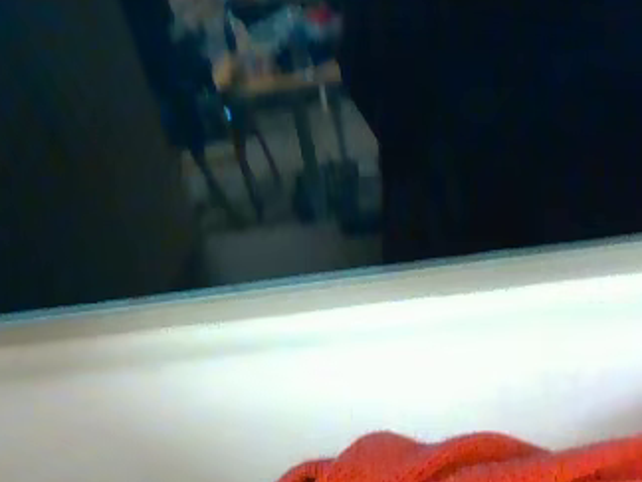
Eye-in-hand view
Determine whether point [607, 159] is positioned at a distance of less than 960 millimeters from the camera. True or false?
true

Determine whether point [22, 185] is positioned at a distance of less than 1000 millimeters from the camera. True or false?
true

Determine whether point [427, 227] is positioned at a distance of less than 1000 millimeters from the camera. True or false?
true

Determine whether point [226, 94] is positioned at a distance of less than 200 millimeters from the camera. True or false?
false

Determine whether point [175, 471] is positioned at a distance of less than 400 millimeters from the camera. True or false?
false

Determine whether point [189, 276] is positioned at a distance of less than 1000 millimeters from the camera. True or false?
true

